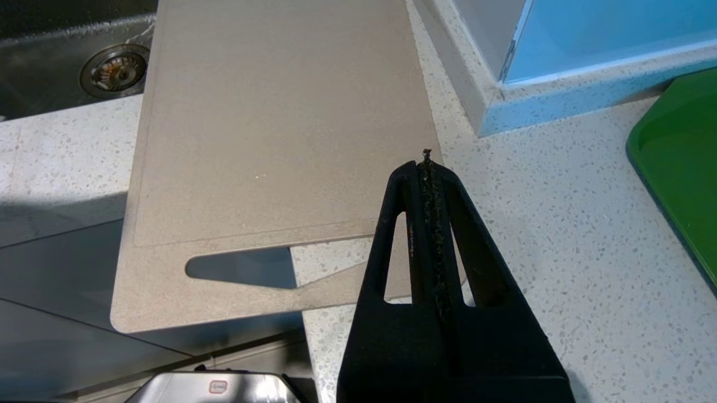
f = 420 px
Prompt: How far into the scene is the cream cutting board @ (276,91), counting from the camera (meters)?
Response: Close to 0.372 meters.

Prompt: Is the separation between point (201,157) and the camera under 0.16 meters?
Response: no

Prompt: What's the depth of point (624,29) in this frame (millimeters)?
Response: Roughly 280 millimeters.

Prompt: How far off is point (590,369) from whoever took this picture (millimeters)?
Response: Point (590,369) sits about 255 millimeters away.

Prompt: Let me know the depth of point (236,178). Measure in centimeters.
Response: It's about 33.8 centimeters away.

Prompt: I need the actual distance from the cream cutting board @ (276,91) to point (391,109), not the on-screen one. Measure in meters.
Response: Estimated: 0.104 meters.

